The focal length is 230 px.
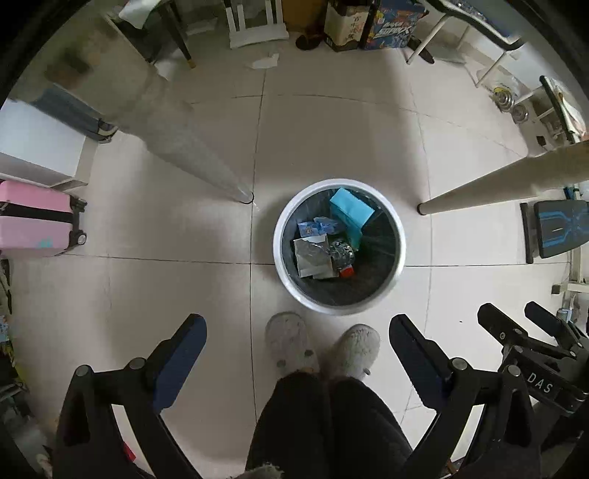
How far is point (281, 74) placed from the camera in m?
0.645

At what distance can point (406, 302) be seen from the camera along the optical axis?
24.88 inches

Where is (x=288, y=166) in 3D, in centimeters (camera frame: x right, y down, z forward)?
(-2.7, -24.6, 64.4)

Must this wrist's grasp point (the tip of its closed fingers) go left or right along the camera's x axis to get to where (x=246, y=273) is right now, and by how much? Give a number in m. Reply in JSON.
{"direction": "left", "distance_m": 0.145}

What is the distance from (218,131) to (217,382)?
2.760ft

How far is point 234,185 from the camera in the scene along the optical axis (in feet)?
1.557

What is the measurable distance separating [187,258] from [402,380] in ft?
2.699

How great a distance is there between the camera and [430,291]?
633 mm

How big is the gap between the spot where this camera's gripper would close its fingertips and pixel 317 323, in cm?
53.7

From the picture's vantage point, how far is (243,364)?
2.084 feet

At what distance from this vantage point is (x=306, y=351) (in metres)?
0.582

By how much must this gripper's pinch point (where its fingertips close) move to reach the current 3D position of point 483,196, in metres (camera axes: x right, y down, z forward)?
(0.379, -0.141, 0.205)

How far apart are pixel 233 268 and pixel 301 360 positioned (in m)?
0.323

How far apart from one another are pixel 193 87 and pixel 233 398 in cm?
116.5

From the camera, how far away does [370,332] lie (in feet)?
1.941

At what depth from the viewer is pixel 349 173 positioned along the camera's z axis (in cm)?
64.2

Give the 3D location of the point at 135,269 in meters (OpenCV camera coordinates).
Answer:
(-0.557, 0.072, 0.633)

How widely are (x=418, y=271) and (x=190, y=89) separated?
3.460ft

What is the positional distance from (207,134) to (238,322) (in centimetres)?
61.6

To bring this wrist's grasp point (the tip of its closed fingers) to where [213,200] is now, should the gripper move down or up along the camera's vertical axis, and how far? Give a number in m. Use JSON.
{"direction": "up", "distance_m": 0.180}

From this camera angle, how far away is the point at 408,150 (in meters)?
0.642

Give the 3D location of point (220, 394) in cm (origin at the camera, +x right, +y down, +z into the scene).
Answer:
(-26.6, 50.3, 63.2)
